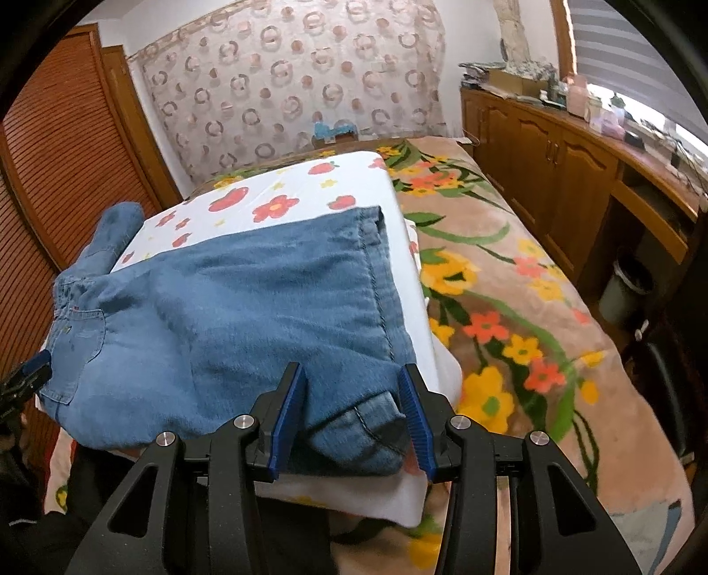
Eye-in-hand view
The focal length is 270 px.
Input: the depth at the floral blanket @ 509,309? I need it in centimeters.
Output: 47.1 centimeters
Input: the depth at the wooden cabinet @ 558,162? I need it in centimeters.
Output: 85.2 centimeters
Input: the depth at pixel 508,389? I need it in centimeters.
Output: 37.0 centimeters
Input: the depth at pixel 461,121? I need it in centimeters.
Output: 167.8 centimeters
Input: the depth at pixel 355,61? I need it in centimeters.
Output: 139.5 centimeters
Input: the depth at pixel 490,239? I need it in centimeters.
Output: 62.1 centimeters
